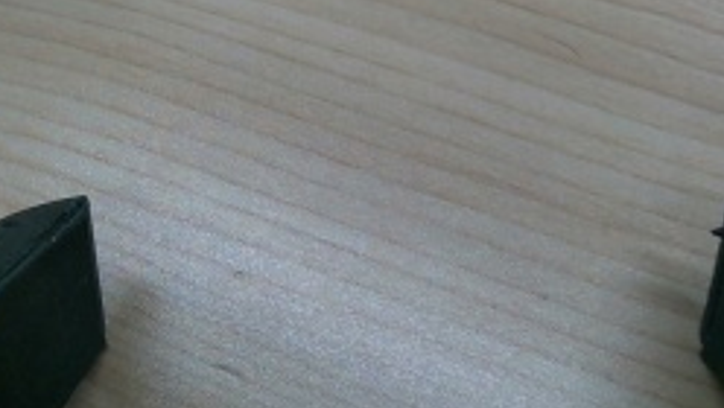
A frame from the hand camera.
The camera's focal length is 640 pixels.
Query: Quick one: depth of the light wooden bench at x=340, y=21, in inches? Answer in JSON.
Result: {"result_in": 4.8}
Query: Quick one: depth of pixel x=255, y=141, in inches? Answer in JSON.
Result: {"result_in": 4.4}
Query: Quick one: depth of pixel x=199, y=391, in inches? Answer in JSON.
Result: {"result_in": 3.7}
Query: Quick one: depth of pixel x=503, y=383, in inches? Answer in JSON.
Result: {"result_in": 3.7}
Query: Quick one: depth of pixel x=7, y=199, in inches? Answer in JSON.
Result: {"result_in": 4.2}
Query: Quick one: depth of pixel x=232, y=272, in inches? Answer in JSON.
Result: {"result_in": 4.0}
